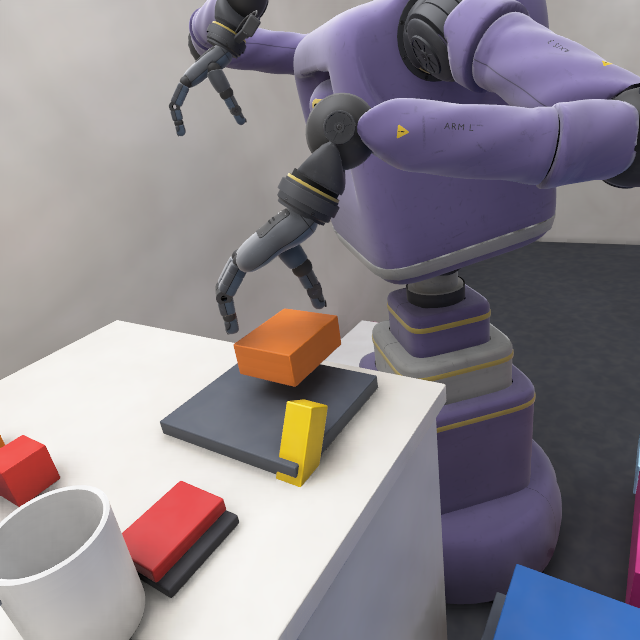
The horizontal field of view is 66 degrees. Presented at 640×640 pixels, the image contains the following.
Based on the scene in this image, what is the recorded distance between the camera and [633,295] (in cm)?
243.1

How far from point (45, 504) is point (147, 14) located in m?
1.229

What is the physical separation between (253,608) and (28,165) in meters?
1.001

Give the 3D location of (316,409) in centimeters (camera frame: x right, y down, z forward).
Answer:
(-0.3, 8.4, 46.7)

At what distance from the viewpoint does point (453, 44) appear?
61.4 cm

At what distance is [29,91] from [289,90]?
89.1cm

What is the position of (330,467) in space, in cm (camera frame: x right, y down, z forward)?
(1.0, 14.2, 47.8)

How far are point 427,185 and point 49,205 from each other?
31.26 inches

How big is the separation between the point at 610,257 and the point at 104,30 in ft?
9.290

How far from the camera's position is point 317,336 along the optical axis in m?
0.556

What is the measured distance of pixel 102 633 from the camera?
32.7 centimetres

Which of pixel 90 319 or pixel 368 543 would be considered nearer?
pixel 368 543

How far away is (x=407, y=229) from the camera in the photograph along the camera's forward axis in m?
0.817

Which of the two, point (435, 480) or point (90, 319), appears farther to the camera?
point (90, 319)

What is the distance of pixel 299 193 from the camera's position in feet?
1.563

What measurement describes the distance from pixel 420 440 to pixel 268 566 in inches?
8.36

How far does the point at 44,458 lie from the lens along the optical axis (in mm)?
502

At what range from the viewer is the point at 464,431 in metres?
1.069

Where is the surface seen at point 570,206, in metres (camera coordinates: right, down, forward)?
(1.574, -0.713, 3.120)

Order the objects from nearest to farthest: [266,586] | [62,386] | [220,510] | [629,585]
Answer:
[266,586], [220,510], [62,386], [629,585]

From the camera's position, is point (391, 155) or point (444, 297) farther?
point (444, 297)

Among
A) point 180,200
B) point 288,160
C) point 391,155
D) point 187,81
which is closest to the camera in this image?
point 391,155

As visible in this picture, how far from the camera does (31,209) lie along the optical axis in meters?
1.028
